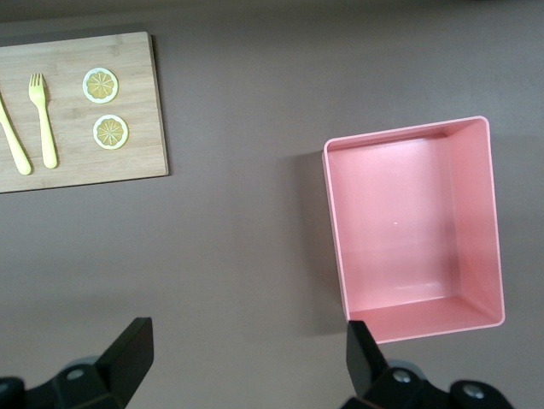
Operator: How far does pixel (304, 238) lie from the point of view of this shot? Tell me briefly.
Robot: Looking through the camera, pixel (304, 238) is about 595 mm away.
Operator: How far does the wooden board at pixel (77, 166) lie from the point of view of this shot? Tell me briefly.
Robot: Looking through the camera, the wooden board at pixel (77, 166) is about 576 mm away.
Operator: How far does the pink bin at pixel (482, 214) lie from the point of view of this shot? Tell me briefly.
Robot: Looking through the camera, the pink bin at pixel (482, 214) is about 515 mm away.
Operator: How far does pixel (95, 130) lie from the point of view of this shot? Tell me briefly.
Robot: Looking through the camera, pixel (95, 130) is about 568 mm away.
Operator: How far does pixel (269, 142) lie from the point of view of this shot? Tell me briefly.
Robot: Looking through the camera, pixel (269, 142) is about 580 mm away.
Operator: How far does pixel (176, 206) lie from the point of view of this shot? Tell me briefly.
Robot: Looking through the camera, pixel (176, 206) is about 593 mm away.
